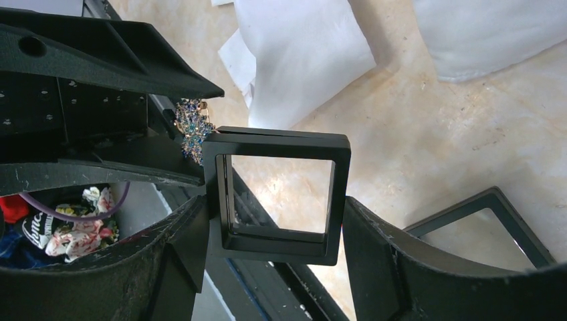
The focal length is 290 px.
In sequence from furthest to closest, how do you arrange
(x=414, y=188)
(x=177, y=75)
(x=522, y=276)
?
(x=414, y=188) > (x=177, y=75) > (x=522, y=276)

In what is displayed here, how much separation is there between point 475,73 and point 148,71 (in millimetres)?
176

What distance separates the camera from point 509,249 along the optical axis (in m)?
0.178

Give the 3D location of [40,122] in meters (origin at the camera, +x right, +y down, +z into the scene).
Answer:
(-0.134, -0.022, 0.157)

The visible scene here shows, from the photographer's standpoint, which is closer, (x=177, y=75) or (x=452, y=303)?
(x=452, y=303)

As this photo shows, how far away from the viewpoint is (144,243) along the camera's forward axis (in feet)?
0.277

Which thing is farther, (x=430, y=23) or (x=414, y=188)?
(x=414, y=188)

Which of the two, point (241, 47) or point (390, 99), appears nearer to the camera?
point (390, 99)

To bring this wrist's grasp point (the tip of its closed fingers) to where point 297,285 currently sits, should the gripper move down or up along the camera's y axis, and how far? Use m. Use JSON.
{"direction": "down", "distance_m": 0.114}

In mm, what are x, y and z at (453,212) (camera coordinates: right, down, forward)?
(108, 32, 182)

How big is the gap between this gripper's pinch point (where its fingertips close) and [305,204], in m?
0.136

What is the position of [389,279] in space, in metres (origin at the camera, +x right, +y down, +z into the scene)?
(0.030, 0.033, 0.081)

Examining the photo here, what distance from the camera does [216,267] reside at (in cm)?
38.2

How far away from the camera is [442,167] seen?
19.8cm

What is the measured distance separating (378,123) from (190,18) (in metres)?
0.278

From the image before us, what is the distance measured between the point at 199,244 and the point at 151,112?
0.381 meters

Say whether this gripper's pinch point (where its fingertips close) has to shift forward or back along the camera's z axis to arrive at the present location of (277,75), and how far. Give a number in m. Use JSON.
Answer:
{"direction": "forward", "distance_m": 0.063}

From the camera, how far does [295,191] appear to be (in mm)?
287

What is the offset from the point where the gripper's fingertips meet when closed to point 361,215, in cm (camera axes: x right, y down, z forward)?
(3.4, 0.0, -3.6)

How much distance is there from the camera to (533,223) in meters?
0.170

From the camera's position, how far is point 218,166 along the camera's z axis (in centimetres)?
13.8

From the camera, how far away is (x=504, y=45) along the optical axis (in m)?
0.142

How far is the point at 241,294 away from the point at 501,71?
0.340 metres

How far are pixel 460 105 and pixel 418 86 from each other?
30mm

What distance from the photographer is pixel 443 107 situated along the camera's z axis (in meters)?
0.192

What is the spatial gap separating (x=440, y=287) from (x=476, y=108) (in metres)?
0.167

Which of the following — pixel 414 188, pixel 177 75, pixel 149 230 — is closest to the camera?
pixel 149 230
